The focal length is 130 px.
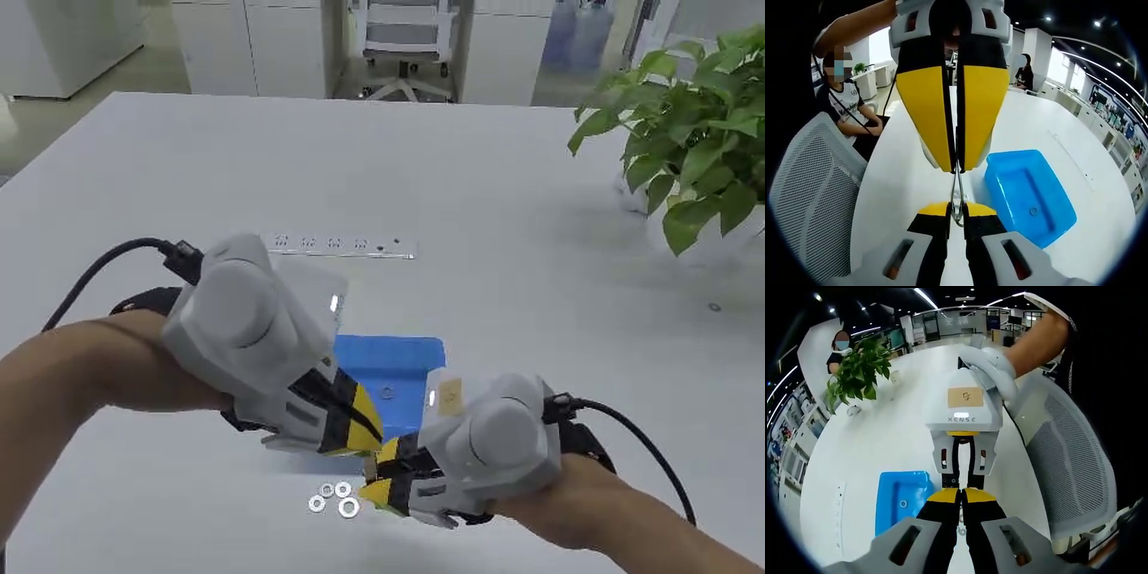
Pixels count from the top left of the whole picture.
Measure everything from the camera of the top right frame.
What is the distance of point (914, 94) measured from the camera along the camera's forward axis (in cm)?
4.8

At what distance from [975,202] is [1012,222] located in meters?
0.080

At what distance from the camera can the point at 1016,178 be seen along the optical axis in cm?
23.1

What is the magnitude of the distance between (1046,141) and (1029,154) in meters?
0.192

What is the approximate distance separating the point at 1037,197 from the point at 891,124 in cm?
42.0

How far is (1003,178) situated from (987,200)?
0.059 m

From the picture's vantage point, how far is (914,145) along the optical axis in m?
0.282

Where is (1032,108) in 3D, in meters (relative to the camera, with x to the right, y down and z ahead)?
(0.380, -0.191, 0.549)

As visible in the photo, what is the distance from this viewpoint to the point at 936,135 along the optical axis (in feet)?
0.172

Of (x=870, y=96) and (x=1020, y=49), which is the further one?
(x=1020, y=49)

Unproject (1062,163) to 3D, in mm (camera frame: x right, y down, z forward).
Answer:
(298, 51, 269)

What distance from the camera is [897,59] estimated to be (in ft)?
0.166

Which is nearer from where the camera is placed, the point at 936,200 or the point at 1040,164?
the point at 936,200

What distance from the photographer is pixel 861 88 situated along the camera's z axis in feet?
7.451

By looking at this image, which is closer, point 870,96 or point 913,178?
point 913,178

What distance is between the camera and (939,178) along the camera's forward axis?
22.3 centimetres

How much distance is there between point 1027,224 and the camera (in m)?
0.156
